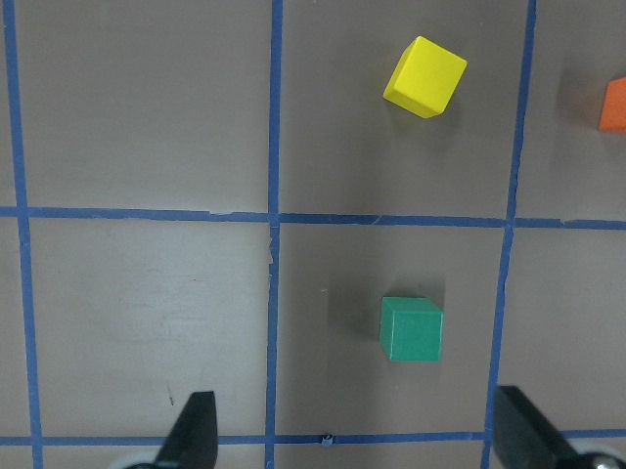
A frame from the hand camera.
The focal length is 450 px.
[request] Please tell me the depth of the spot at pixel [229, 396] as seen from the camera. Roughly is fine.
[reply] 0.47m.
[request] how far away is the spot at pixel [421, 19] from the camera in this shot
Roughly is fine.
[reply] 0.43m.
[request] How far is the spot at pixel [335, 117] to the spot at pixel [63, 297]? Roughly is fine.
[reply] 0.32m.
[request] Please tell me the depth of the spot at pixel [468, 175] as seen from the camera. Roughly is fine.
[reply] 0.45m.
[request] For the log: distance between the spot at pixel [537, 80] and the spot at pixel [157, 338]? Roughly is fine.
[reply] 0.46m.
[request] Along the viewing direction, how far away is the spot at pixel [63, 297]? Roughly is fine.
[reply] 0.45m.
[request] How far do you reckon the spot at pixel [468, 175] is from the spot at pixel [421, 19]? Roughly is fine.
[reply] 0.16m.
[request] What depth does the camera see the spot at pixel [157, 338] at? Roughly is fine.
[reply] 0.46m.
